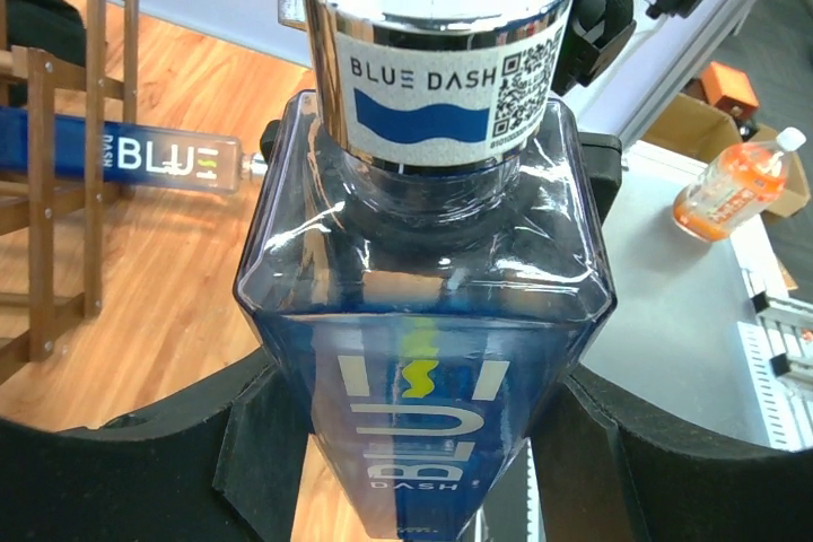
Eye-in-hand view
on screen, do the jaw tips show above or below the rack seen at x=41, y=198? below
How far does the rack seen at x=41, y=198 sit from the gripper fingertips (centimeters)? 35.2 cm
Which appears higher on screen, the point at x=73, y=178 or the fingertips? the point at x=73, y=178
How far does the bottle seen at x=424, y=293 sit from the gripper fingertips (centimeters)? 8.0 cm
